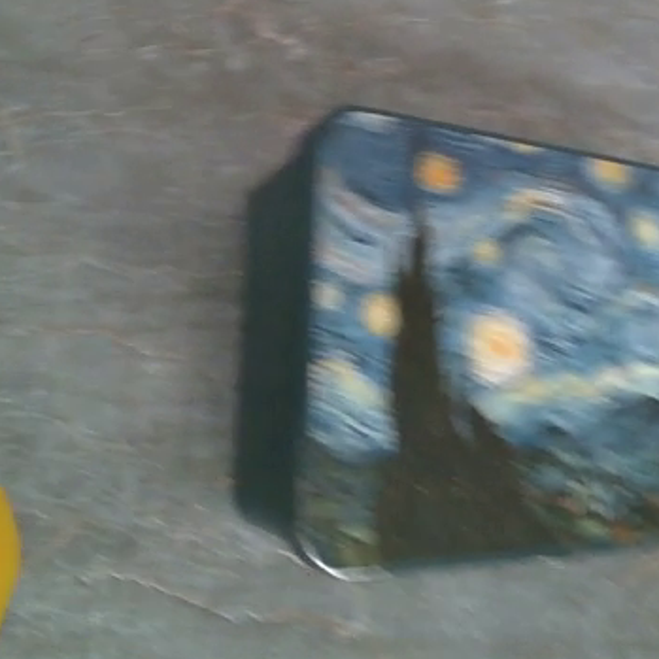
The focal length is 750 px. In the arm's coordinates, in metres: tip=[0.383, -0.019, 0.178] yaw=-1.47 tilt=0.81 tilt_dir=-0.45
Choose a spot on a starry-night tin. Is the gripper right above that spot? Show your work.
Starry-night tin: at (516, 342)
Spot straight below the gripper: (139, 456)
Gap right in the image ≈ 0.096 m
Gap up in the image ≈ 0.034 m
Image right, in the arm's axes = (cos(yaw), sin(yaw)) = (cos(-1.47), sin(-1.47)) = (0.101, -0.995)
Image up, in the arm's axes = (-sin(yaw), cos(yaw)) = (0.995, 0.101)
Move = gap right × image right + gap up × image up = 0.096 × (0.101, -0.995) + 0.034 × (0.995, 0.101) = (0.044, -0.092) m
Target = tip + move = (0.383, -0.019) + (0.044, -0.092) = (0.427, -0.111) m
Distance to move = √(0.044² + (-0.092)²) = 0.102 m
Lined up (within 0.02 m)? 0.102 ≥ 0.02, so no
